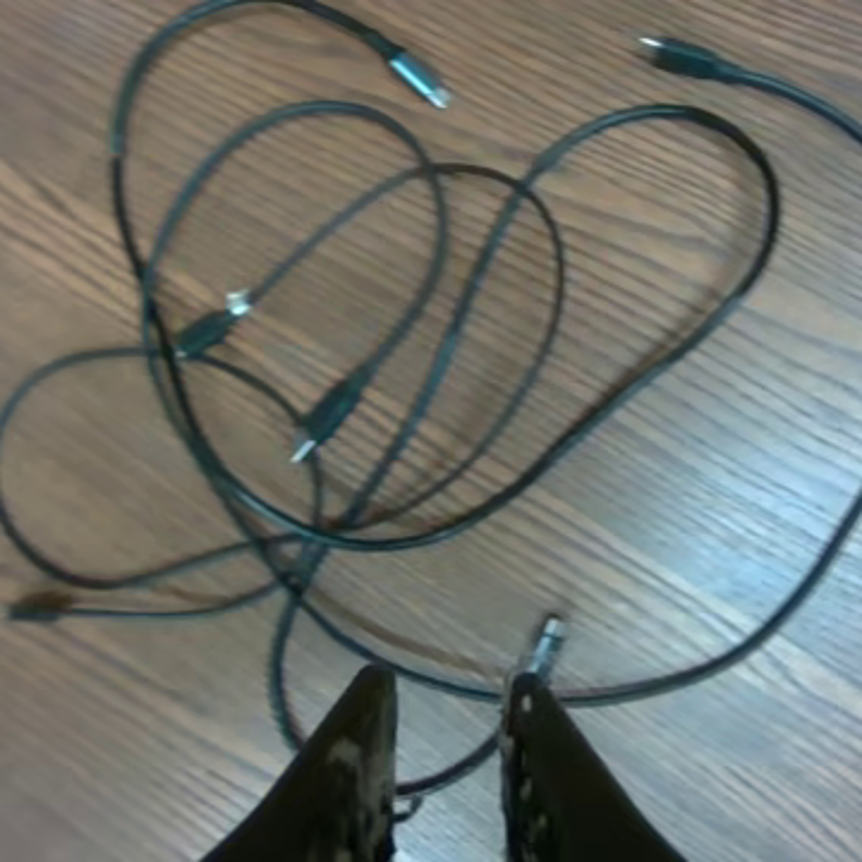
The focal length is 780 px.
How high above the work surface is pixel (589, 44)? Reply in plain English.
Relative to the work surface, the height of pixel (589, 44) is 0.0 inches.

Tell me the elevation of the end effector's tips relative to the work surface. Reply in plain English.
To bring its tips level with the work surface, the hand must descend 9.1 inches.

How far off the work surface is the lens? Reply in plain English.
The camera is 12.8 inches above the work surface.

